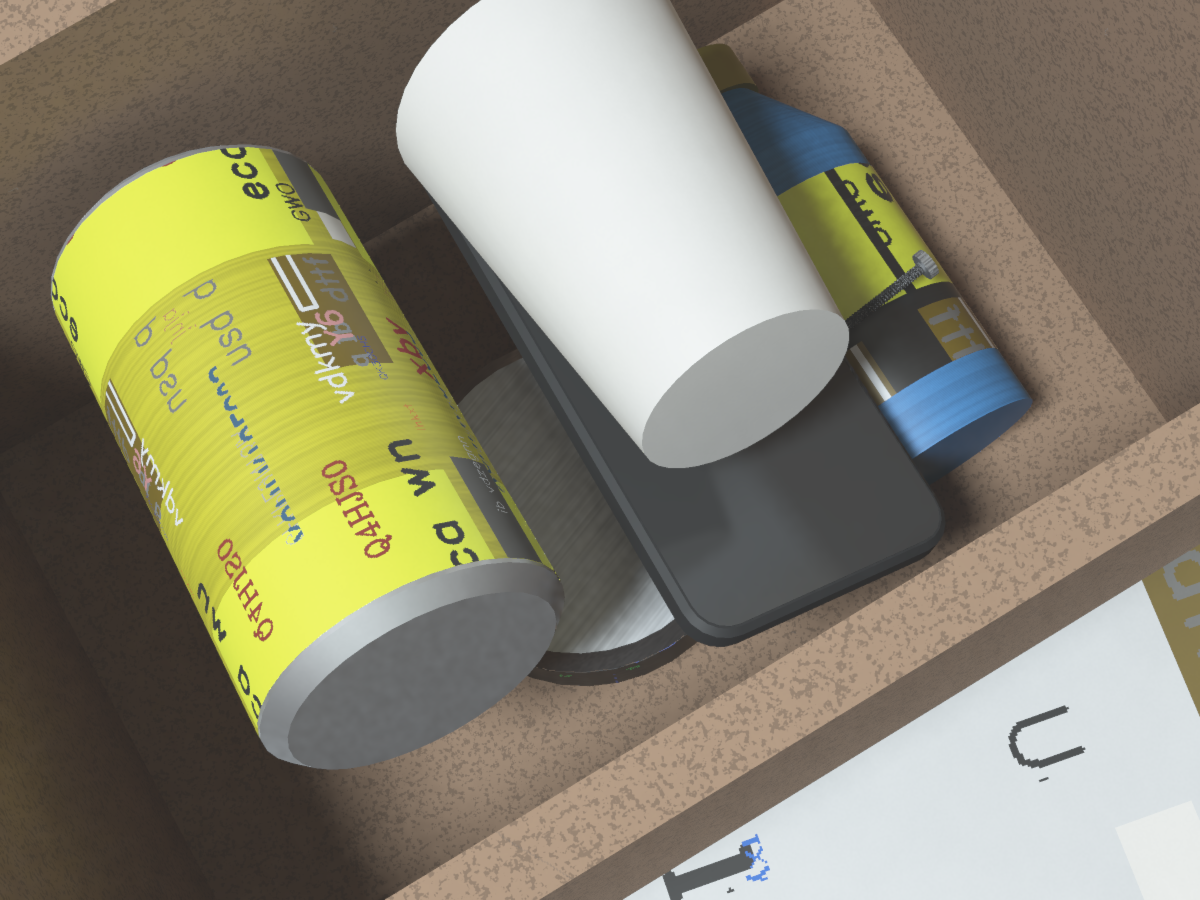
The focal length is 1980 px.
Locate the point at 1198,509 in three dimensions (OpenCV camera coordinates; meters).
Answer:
(0.115, 0.011, 0.380)

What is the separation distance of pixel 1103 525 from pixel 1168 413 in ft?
0.59

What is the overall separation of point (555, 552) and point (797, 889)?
106mm

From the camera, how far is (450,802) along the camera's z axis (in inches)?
19.84

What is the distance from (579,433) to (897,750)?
0.13 meters

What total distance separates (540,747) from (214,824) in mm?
86

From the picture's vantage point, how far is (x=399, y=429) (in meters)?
0.38

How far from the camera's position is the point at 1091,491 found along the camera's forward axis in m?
0.34

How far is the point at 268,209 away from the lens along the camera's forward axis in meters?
0.41

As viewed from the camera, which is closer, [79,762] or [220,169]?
[220,169]

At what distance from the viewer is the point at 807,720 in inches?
13.31

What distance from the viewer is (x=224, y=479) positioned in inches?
14.95

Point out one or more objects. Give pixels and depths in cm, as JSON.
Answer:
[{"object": "bolt", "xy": [898, 285], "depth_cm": 47.0}, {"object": "can", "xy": [302, 458], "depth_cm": 37.6}]

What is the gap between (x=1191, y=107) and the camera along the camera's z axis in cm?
40.5

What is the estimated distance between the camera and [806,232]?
1.567 ft

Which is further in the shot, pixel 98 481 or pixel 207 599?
pixel 98 481

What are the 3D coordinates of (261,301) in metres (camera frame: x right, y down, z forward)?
(-0.067, -0.030, 0.394)
